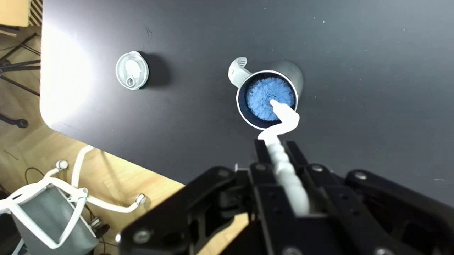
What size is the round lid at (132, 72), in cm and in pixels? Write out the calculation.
Actual span ≈ 9.0 cm
Endpoints: (121, 56), (142, 85)
Span in pixels = sqrt((142 - 121)^2 + (85 - 56)^2) = 36 px
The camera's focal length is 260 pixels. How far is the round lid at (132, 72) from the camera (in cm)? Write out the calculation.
Depth = focal length * actual span / span in pixels = 260 * 9.0 / 36 = 65.0 cm
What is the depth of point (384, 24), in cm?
49.6
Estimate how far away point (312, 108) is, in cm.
57.4
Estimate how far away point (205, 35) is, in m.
0.59
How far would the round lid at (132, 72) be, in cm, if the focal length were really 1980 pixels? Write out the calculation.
Depth = focal length * actual span / span in pixels = 1980 * 9.0 / 36 = 495.0 cm
